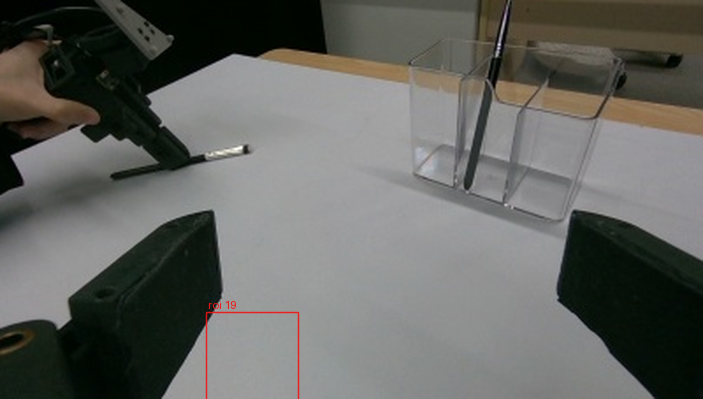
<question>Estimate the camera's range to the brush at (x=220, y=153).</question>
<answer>About 0.407 meters.</answer>
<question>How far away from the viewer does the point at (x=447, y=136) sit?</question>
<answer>About 0.292 meters.</answer>
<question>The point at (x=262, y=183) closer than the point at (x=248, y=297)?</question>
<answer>Nope.</answer>
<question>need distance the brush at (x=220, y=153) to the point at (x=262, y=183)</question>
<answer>About 0.079 meters.</answer>
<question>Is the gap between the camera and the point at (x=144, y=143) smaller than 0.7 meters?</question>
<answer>Yep.</answer>
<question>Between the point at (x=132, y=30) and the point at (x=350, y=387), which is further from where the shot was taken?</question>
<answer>The point at (x=132, y=30).</answer>
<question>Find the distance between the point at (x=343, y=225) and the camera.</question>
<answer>About 0.303 meters.</answer>
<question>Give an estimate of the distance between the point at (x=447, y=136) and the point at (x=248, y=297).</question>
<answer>About 0.187 meters.</answer>
